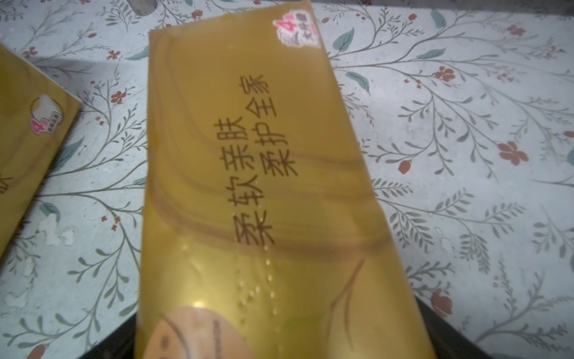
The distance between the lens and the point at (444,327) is 2.6 inches.
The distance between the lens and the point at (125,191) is 5.7 inches.
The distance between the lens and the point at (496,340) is 4.4 inches.
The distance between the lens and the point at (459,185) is 5.5 inches.
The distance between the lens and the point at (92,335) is 4.6 inches.
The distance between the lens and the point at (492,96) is 6.5 inches.
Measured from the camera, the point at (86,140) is 6.3 inches away.
